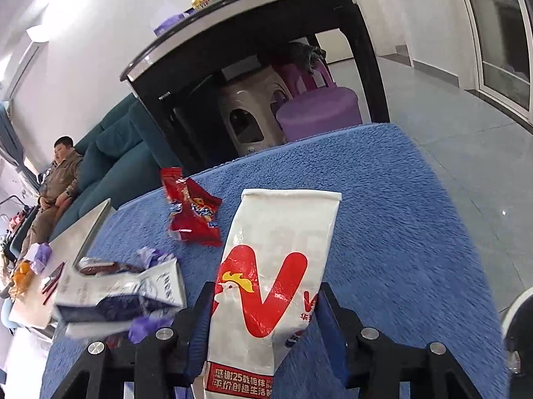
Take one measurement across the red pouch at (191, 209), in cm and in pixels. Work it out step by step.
Actual span ≈ 7.2 cm
Edge pixels: (191, 179), (191, 242)
Span in the image = 242 - 179 = 63 px
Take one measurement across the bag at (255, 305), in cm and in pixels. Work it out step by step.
Actual span ≈ 4.5 cm
Edge pixels: (214, 296), (310, 319)
Span in the image = √((310 - 214)² + (319 - 296)²) = 99 px
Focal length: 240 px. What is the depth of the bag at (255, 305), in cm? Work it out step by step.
Depth = focal length × actual span / span in the image = 240 × 4.5 / 99 = 10.9 cm
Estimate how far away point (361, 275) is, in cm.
16.5
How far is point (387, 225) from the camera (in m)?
0.183
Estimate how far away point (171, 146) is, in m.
0.790
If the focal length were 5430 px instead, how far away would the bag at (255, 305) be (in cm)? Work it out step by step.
Depth = focal length × actual span / span in the image = 5430 × 4.5 / 99 = 246.8 cm
